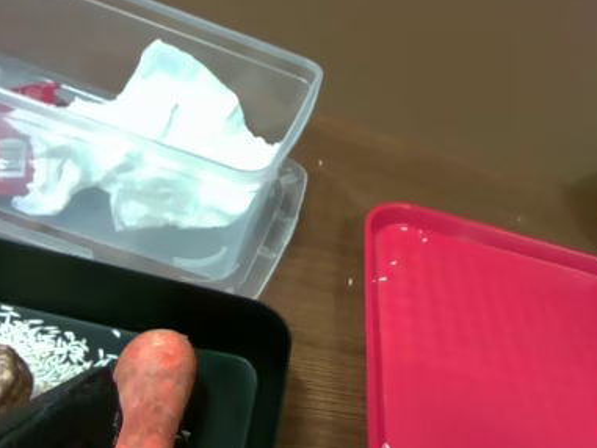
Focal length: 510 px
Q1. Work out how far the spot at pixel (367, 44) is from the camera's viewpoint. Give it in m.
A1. 0.53 m.

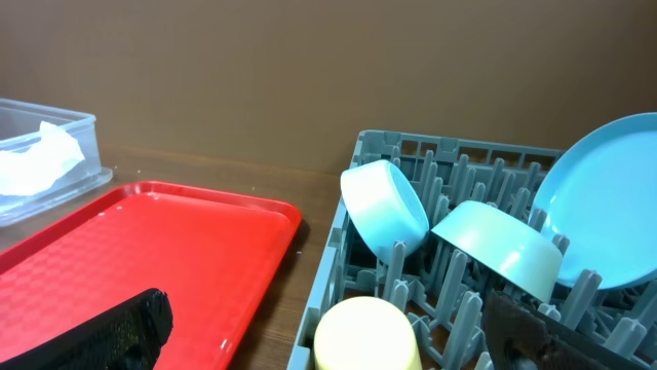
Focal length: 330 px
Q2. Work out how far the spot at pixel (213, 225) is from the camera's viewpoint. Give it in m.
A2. 0.46 m.

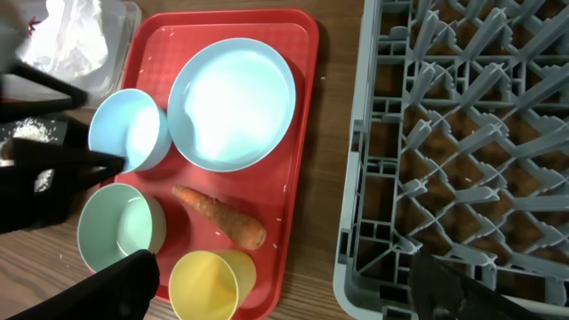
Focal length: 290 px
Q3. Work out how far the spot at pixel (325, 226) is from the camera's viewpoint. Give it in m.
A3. 0.34 m.

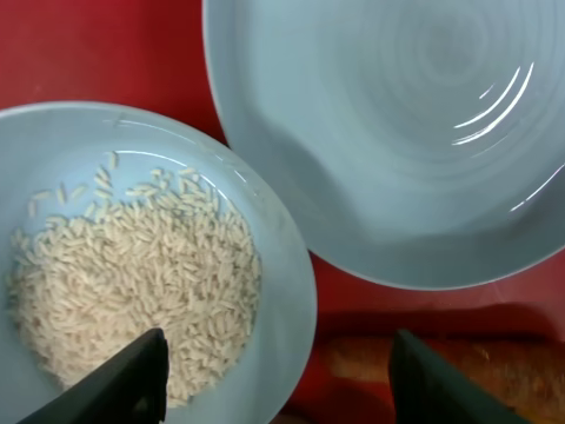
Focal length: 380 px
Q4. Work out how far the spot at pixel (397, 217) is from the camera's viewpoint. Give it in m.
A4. 0.16 m.

